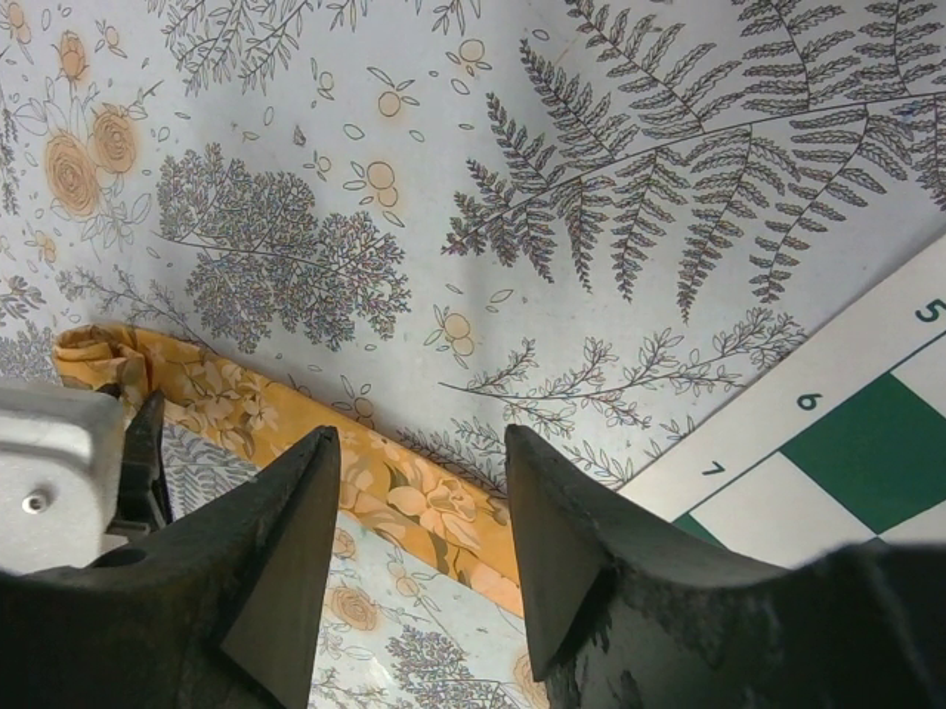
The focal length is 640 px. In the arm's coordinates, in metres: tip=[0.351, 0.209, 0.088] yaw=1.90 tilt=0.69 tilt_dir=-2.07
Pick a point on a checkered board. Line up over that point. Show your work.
Checkered board: pixel (877, 443)
Where the gripper would land: (544, 332)
Gap right in the picture ≈ 0.099 m
Gap up in the picture ≈ -0.017 m
Picture right, in the arm's axes = (cos(yaw), sin(yaw)) = (cos(1.90), sin(1.90)) = (-0.323, 0.946)
Picture up, in the arm's axes = (-sin(yaw), cos(yaw)) = (-0.946, -0.323)
Move = gap right · picture right + gap up · picture up = 0.099 · (-0.323, 0.946) + (-0.017) · (-0.946, -0.323) = (-0.016, 0.099) m
Goal = tip + move = (0.351, 0.209) + (-0.016, 0.099) = (0.335, 0.308) m
Distance to move = √((-0.016)² + 0.099²) = 0.100 m
Lined up before the move (within 0.02 m)? 0.100 ≥ 0.02, so no
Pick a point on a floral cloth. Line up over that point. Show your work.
Floral cloth: pixel (433, 516)
Where the gripper would land: (544, 332)
Gap right in the picture ≈ -0.040 m
Gap up in the picture ≈ -0.084 m
Picture right, in the arm's axes = (cos(yaw), sin(yaw)) = (cos(1.90), sin(1.90)) = (-0.323, 0.946)
Picture up, in the arm's axes = (-sin(yaw), cos(yaw)) = (-0.946, -0.323)
Move = gap right · picture right + gap up · picture up = -0.040 · (-0.323, 0.946) + (-0.084) · (-0.946, -0.323) = (0.092, -0.011) m
Goal = tip + move = (0.351, 0.209) + (0.092, -0.011) = (0.443, 0.198) m
Distance to move = √(0.092² + (-0.011)²) = 0.093 m
Lined up before the move (within 0.02 m)? 0.093 ≥ 0.02, so no
